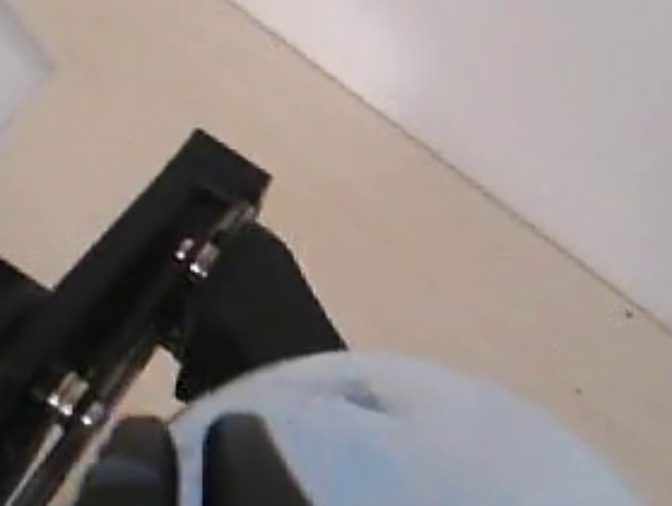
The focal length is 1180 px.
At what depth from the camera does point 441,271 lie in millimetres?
463

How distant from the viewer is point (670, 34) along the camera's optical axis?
1.268ft

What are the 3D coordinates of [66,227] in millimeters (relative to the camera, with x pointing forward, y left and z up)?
(445, 103, 9)

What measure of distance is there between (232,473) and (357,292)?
345 mm

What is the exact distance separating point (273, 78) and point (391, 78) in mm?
63

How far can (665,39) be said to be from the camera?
38.9 cm

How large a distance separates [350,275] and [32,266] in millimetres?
119

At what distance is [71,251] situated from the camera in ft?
1.433

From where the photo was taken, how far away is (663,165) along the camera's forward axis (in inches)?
16.29

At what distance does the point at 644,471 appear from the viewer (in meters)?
0.402

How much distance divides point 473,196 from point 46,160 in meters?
0.176

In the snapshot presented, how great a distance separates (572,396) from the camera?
424 mm

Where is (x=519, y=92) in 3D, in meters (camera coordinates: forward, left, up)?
(0.451, -0.068, 0.060)

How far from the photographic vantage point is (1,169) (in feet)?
1.521

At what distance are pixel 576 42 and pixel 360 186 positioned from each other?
0.372 ft

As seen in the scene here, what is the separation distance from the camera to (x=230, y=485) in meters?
0.099

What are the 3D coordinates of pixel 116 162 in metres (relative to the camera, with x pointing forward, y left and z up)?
(0.478, 0.089, 0.037)
